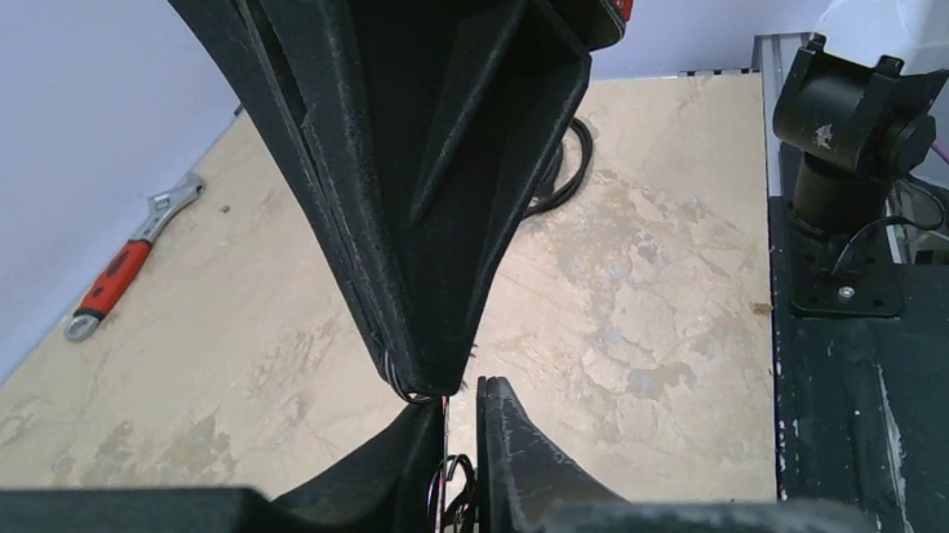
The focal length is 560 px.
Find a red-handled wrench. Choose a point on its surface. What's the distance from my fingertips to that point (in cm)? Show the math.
Where the fingertips would meet: pixel (467, 387), depth ~ 14.8 cm
Red-handled wrench: pixel (168, 204), depth ~ 68.1 cm
Forward = object depth - fingertip depth = 68.1 - 14.8 = 53.3 cm
Right of the fingertips ~ -39.9 cm
Down from the fingertips ~ -13.8 cm
Total distance = sqrt(forward**2 + right**2 + down**2) = sqrt(53.3**2 + (-39.9)**2 + (-13.8)**2) = 68.0 cm
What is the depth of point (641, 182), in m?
0.533
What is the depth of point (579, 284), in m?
0.470
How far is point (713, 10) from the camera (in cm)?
61.8
